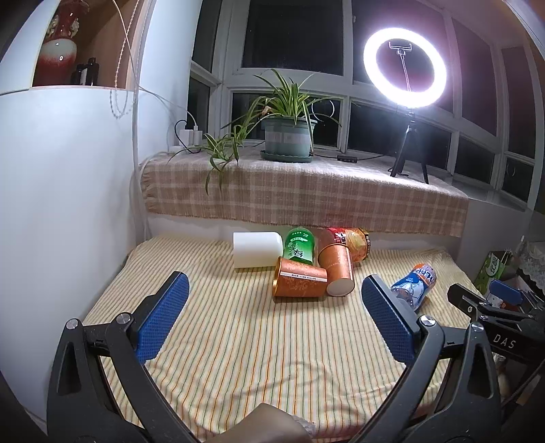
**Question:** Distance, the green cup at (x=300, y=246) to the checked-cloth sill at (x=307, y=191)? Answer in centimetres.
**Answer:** 12.8 cm

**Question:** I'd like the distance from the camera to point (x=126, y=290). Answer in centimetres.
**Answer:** 31.3 cm

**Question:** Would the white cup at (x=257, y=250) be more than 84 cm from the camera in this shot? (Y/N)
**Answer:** N

